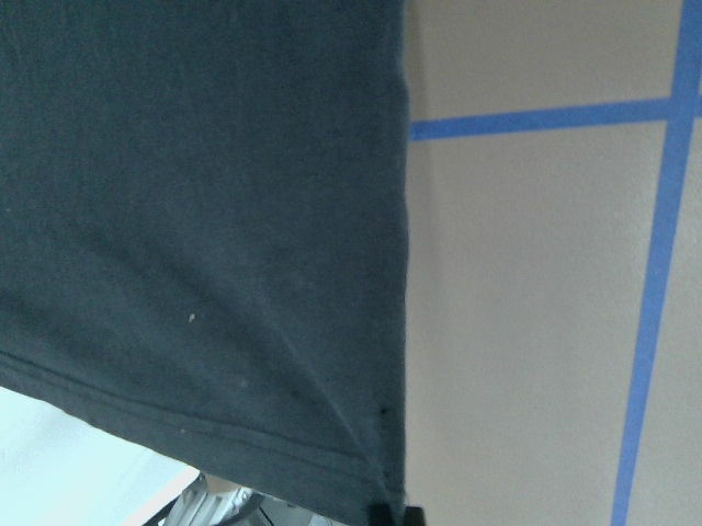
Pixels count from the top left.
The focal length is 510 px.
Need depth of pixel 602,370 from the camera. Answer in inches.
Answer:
11.6
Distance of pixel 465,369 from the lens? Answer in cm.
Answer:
32.5
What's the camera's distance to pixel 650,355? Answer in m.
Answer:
0.279
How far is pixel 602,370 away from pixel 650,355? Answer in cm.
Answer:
2.7
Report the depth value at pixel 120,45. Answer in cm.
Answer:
25.4
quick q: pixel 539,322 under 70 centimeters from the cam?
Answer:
yes
